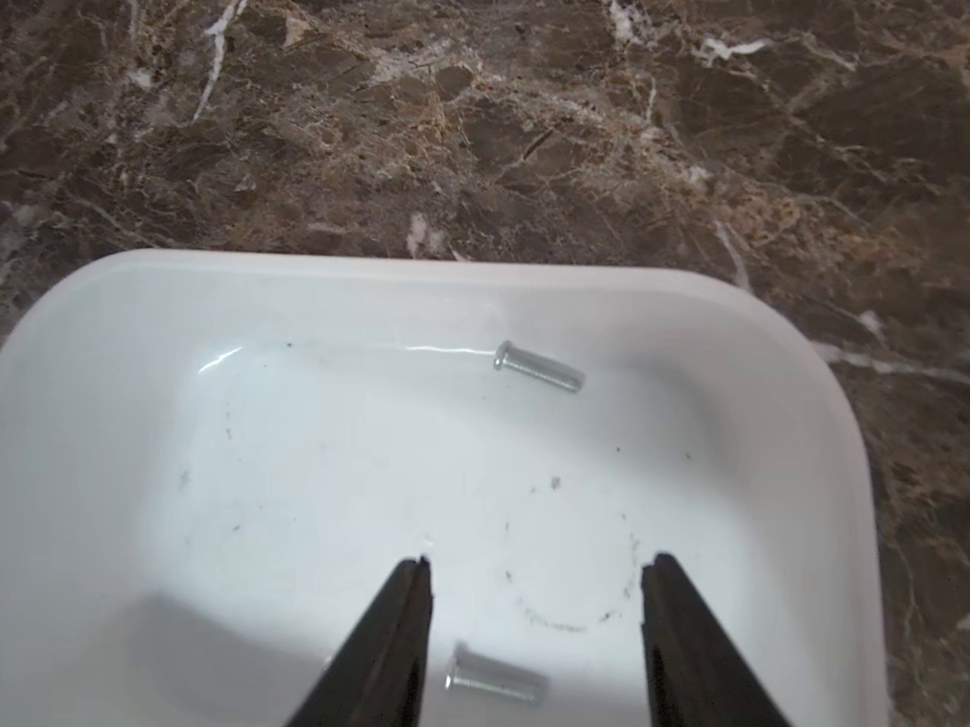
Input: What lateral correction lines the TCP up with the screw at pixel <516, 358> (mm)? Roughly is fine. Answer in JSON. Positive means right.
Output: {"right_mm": -6}
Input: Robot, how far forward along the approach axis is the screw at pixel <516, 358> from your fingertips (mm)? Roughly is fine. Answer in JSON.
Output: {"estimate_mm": 106}
